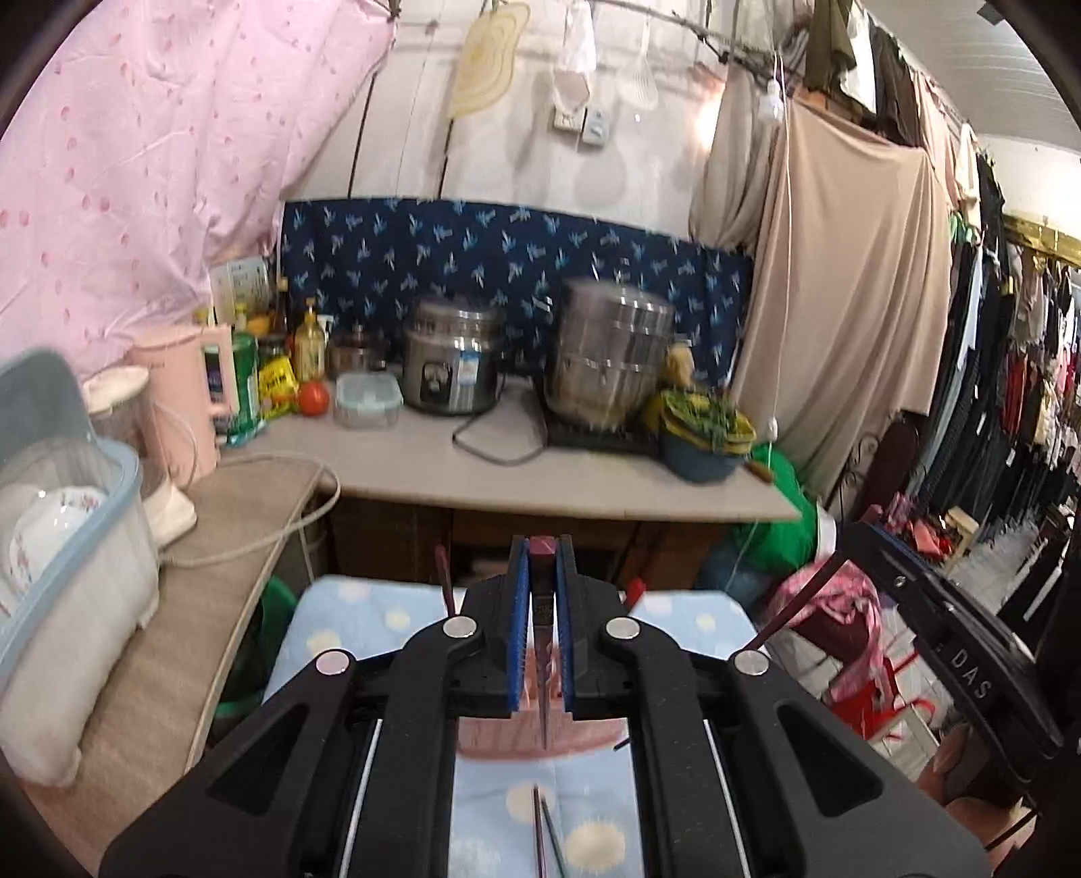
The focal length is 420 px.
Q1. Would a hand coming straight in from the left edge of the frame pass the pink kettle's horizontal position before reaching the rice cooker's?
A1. yes

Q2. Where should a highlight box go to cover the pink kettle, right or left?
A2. left

